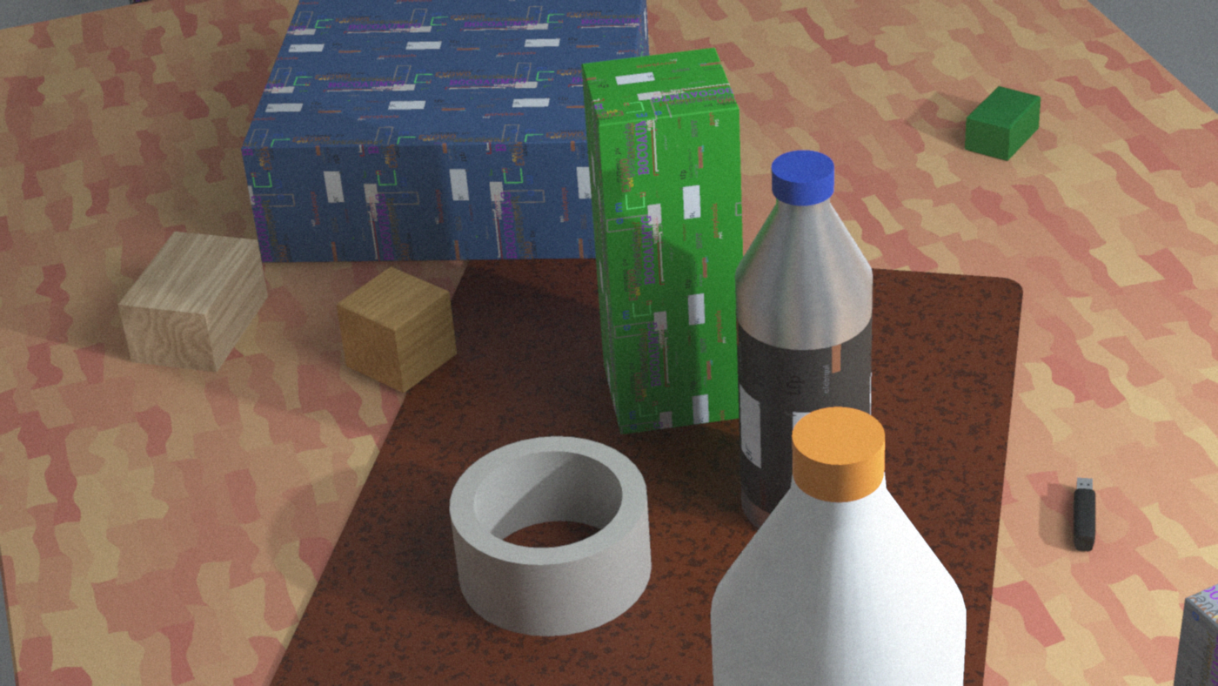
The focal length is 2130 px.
**Question:** How long is the box at (x=665, y=234) in reality? Roughly is fine.
**Answer:** I'd guess 211mm.

**Question:** Before the grasp: does the roll of tape at (x=558, y=575) fit within a 50mm grip aperture? Yes or no?
**Answer:** no

**Question:** Which is nearer to the camera, would you say: the roll of tape at (x=558, y=575) or the block at (x=1002, y=123)?
**Answer:** The roll of tape is closer to the camera.

**Question:** Length of the straight line joining the roll of tape at (x=558, y=575) and the box at (x=665, y=234)? Roughly is fine.
**Answer:** 196mm or so.

**Question:** Let's figure out how wide the box at (x=665, y=234) is. Roughly is fine.
**Answer:** The box at (x=665, y=234): about 80mm.

